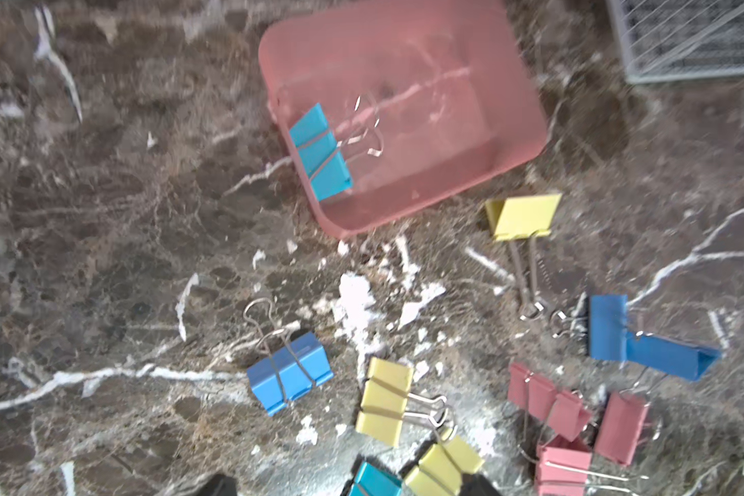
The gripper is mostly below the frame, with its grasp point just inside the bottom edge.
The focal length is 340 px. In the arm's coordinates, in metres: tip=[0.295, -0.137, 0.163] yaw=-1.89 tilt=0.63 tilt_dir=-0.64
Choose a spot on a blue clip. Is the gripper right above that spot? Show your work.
Blue clip: pixel (313, 135)
Going straight down, the gripper lands at: (301, 401)
Offset right in the picture ≈ 0.004 m
Offset up in the picture ≈ 0.170 m
Picture right, in the arm's axes = (cos(yaw), sin(yaw)) = (cos(-1.89), sin(-1.89)) = (-0.314, -0.949)
Picture up, in the arm's axes = (-sin(yaw), cos(yaw)) = (0.949, -0.314)
Move = offset right * picture right + offset up * picture up = 0.004 * (-0.314, -0.949) + 0.170 * (0.949, -0.314) = (0.160, -0.057) m
New position = tip + move = (0.295, -0.137) + (0.160, -0.057) = (0.455, -0.194) m
Length of the move = sqrt(0.160^2 + (-0.057)^2) = 0.170 m
Lined up (within 0.02 m)? 0.170 >= 0.02, so no
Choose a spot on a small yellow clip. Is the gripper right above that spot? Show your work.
Small yellow clip: pixel (520, 216)
Going straight down, the gripper lands at: (301, 401)
Offset right in the picture ≈ 0.169 m
Offset up in the picture ≈ 0.130 m
Picture right, in the arm's axes = (cos(yaw), sin(yaw)) = (cos(-1.89), sin(-1.89)) = (-0.314, -0.949)
Picture up, in the arm's axes = (-sin(yaw), cos(yaw)) = (0.949, -0.314)
Move = offset right * picture right + offset up * picture up = 0.169 * (-0.314, -0.949) + 0.130 * (0.949, -0.314) = (0.070, -0.201) m
New position = tip + move = (0.295, -0.137) + (0.070, -0.201) = (0.365, -0.338) m
Length of the move = sqrt(0.070^2 + (-0.201)^2) = 0.213 m
Lined up (within 0.02 m)? 0.213 >= 0.02, so no
